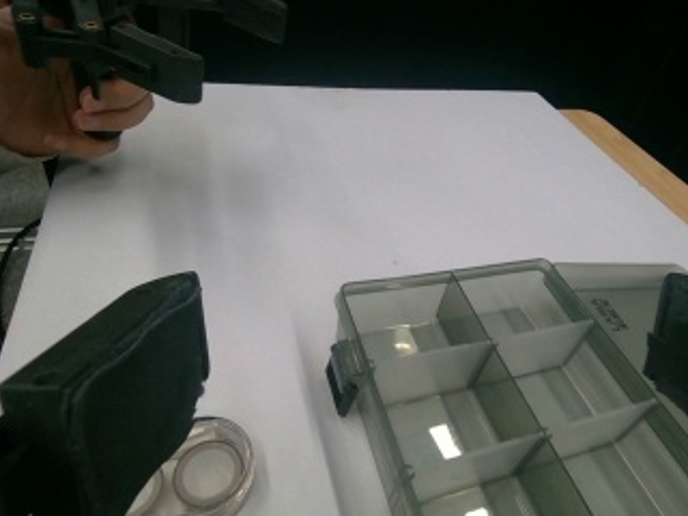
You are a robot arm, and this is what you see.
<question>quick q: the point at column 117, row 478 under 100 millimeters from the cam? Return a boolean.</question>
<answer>true</answer>
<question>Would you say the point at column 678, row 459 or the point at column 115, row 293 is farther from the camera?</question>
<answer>the point at column 115, row 293</answer>
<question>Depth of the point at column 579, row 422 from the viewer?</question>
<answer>about 191 millimeters</answer>
